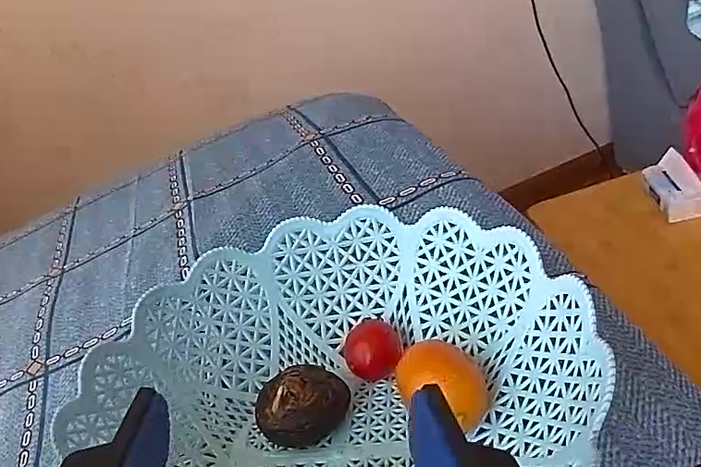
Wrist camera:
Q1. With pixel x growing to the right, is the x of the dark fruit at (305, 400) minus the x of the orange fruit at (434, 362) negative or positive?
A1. negative

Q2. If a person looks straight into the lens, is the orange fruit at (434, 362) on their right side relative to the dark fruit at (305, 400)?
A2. no

